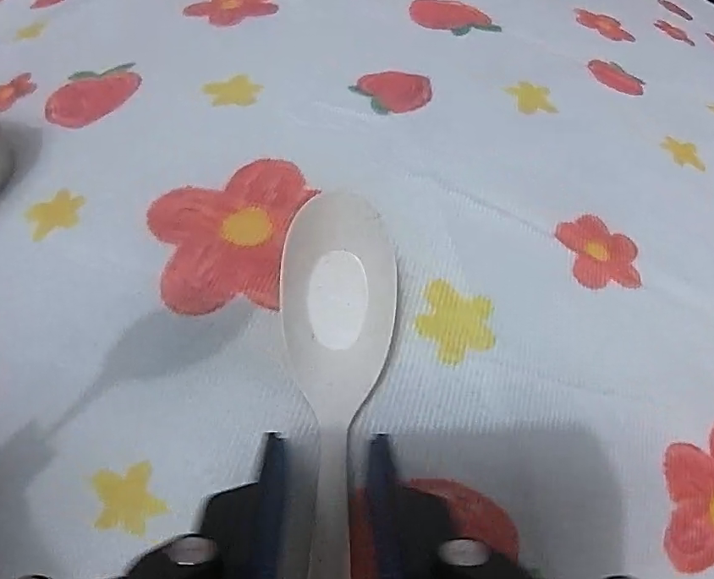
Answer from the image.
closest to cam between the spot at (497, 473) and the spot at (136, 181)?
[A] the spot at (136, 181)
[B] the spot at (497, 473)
B
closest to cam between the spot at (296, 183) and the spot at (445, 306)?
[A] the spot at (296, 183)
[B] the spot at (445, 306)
B
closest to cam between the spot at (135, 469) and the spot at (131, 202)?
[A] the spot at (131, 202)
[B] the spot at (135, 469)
B
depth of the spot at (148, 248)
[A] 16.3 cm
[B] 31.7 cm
A
